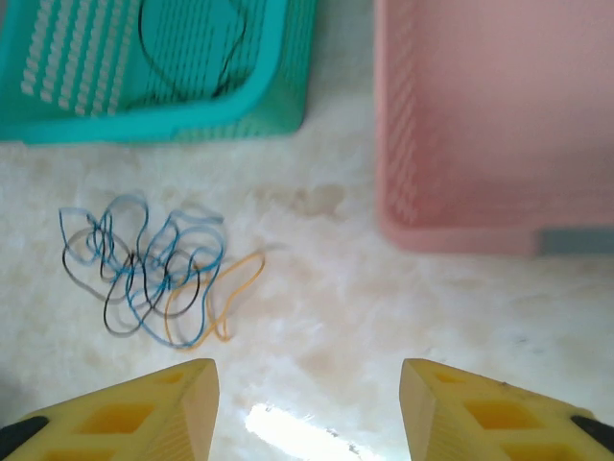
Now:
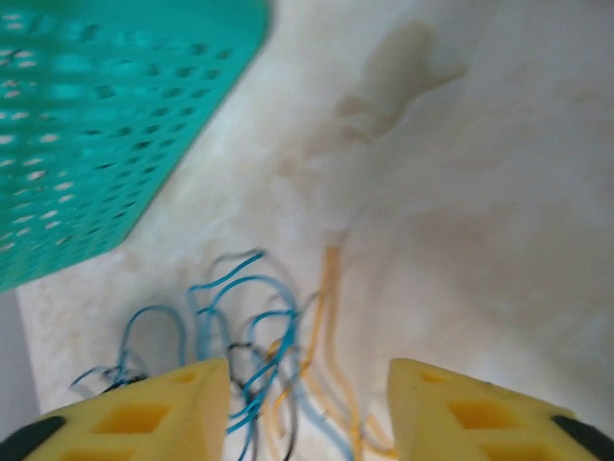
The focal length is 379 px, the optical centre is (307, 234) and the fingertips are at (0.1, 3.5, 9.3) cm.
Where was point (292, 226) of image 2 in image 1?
[244, 221]
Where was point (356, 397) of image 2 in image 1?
[225, 310]
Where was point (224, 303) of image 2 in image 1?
[184, 227]
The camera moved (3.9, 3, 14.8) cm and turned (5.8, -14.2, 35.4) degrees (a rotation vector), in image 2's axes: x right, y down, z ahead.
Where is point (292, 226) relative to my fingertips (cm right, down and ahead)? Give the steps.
In image 1: (244, 221)
Lens distortion: small
Without the rotation = (244, 221) rotated by (-5.8, 14.2, -35.4) degrees = (348, 268)
Parallax in x = 348 - 292 = 56 px
Pixels from centre = 348 - 307 = 41 px
Depth = (focal length × move right - pixels from centre × move ahead) / parallax = (379 × 3.9 - 41 × 14.8) / 56 = (1478.1 - 606.8) / 56 = 871.3 / 56 = 15.6 cm
Right of the camera = (x - centre x) × depth / focal length = (292 - 307) × 15.6 / 379 = -0.6 cm
Down from the camera = (y - centre y) × depth / focal length = (226 - 234) × 15.6 / 379 = -0.3 cm
From the fingertips = (right, down, depth) - fingertips = (-0.6, -0.3, 15.6) - (0.1, 3.5, 9.3) = (-0.7, -3.8, 6.3) cm
Between the fingers? no
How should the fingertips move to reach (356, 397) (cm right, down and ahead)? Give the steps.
In image 1: (225, 310)
Lens distortion: small
Without the rotation = (225, 310) rotated by (-5.8, 14.2, -35.4) degrees = (385, 354)
Parallax in y = 354 - 397 = -43 px
Pixels from centre = 354 - 234 = 120 px
Depth = (focal length × move down - pixels from centre × move ahead) / parallax = (379 × 3 - 120 × 14.8) / (-43) = (1137 - 1776) / (-43) = -639 / (-43) = 14.9 cm
Right of the camera = (x - centre x) × depth / focal length = (356 - 307) × 14.9 / 379 = 1.9 cm
Down from the camera = (y - centre y) × depth / focal length = (397 - 234) × 14.9 / 379 = 6.4 cm
From the fingertips = (right, down, depth) - fingertips = (1.9, 6.4, 14.9) - (0.1, 3.5, 9.3) = (1.8, 2.9, 5.6) cm
Between the fingers? no
